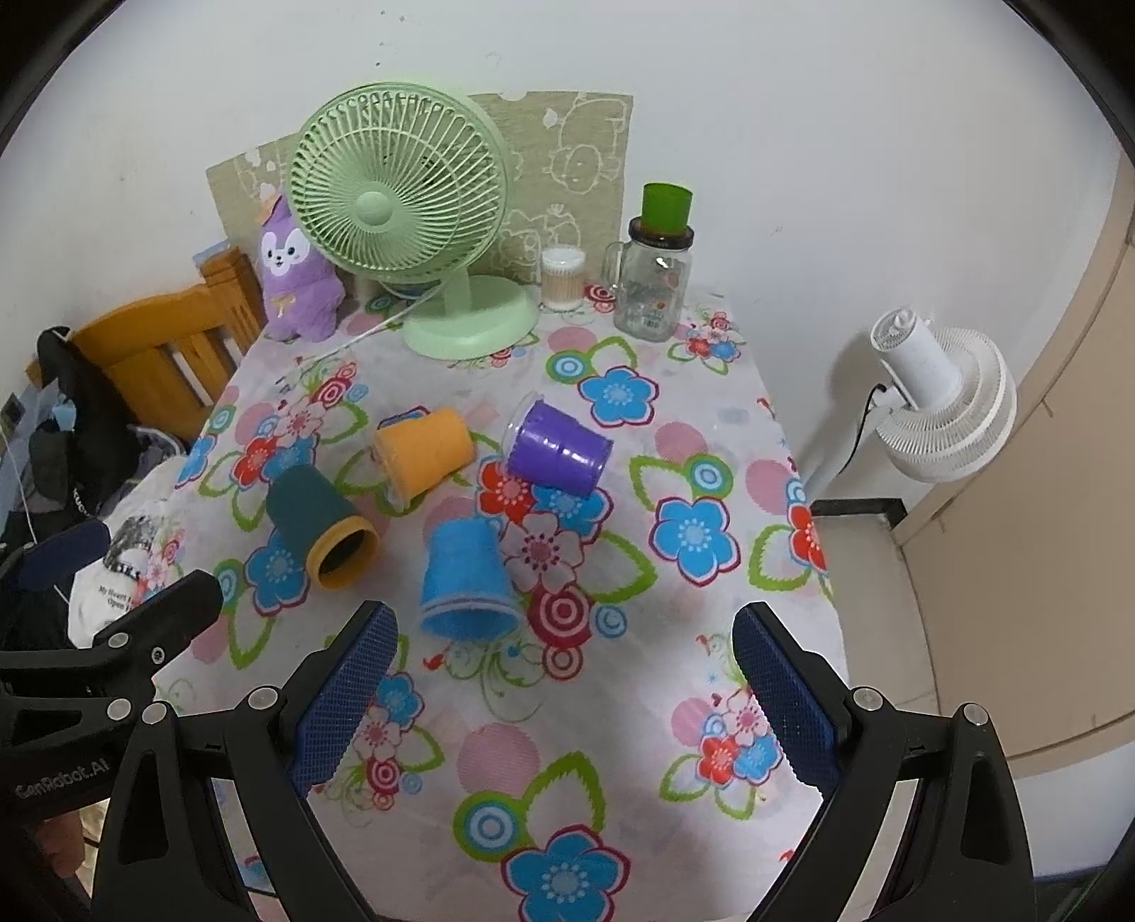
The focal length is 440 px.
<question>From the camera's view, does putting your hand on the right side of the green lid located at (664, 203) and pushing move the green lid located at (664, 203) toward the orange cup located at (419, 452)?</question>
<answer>yes</answer>
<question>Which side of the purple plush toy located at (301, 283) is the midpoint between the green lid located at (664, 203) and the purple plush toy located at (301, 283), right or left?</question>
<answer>right</answer>
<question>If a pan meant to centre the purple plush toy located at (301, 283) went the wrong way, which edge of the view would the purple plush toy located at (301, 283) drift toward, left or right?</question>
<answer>left</answer>
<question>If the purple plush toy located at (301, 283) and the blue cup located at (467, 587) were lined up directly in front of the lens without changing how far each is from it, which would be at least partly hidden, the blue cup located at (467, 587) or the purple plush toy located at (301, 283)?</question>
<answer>the purple plush toy</answer>
